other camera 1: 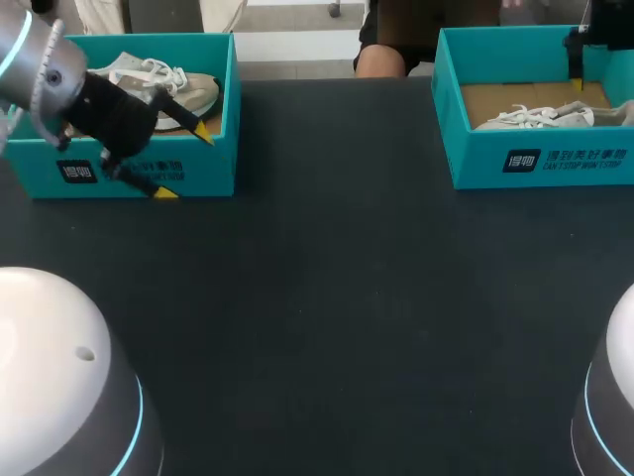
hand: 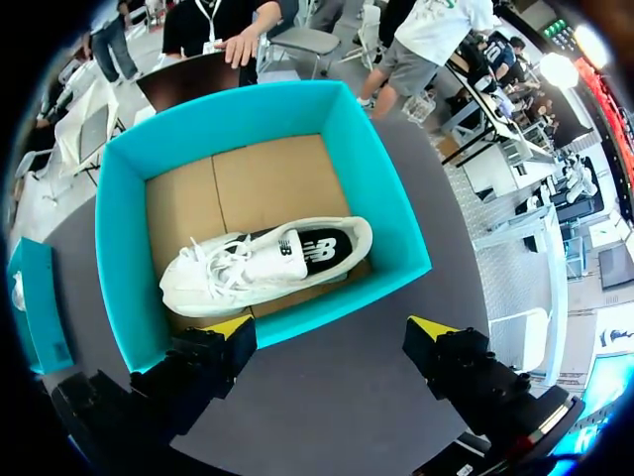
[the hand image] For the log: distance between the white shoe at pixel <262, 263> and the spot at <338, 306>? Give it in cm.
9.0 cm
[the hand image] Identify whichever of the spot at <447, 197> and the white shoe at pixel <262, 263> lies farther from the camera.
the spot at <447, 197>
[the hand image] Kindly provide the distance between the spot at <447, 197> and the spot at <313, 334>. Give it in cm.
44.2 cm
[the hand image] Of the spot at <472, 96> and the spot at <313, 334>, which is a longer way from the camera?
the spot at <472, 96>
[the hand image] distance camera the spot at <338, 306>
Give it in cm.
20.0 cm
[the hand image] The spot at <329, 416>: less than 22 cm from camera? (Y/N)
N
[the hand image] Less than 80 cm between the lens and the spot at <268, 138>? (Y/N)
Y
